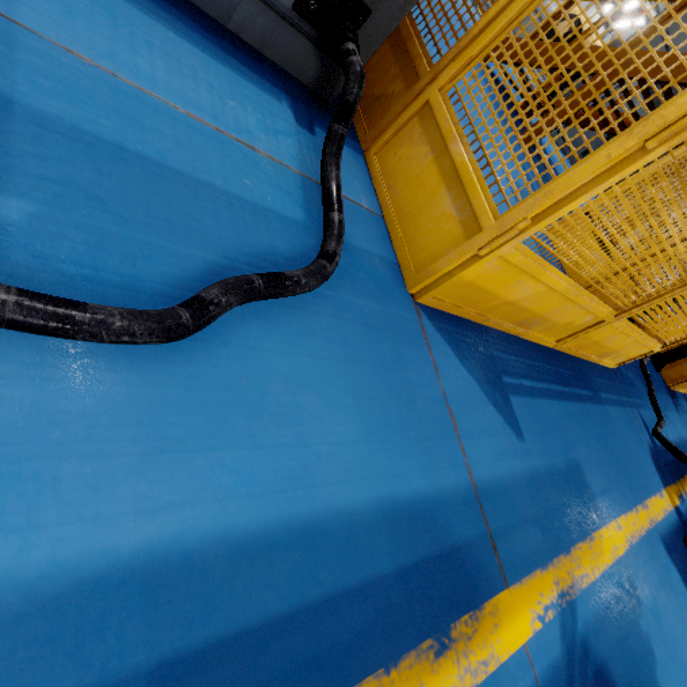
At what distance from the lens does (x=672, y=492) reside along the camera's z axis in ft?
14.9

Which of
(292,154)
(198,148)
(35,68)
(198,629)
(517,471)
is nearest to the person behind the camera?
(198,629)

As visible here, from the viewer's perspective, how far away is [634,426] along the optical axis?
15.1 ft

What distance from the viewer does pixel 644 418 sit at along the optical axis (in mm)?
5137

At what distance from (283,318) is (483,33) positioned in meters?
1.76

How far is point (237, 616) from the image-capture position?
0.96 metres

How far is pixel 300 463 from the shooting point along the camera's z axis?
1280 millimetres

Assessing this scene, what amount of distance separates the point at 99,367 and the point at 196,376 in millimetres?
239

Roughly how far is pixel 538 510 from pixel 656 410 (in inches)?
188

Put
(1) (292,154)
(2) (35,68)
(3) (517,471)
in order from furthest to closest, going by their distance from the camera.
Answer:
(3) (517,471) > (1) (292,154) > (2) (35,68)

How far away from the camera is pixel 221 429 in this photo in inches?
45.2

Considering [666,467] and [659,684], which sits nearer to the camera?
[659,684]

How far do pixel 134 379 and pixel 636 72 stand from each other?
846cm

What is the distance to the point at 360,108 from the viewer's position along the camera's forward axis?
2735mm

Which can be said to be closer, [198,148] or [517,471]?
[198,148]

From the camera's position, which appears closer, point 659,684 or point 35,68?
point 35,68

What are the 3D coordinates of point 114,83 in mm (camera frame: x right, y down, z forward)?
(-739, -835, 1452)

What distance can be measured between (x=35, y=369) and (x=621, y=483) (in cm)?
396

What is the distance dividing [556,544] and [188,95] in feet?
8.70

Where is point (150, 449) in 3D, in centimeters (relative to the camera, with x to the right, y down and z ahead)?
(-45, 25, 100)

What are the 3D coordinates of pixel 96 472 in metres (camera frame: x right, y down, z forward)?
(-0.52, 0.27, 0.90)

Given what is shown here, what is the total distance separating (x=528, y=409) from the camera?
271 cm

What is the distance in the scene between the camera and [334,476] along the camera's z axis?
1.35 meters
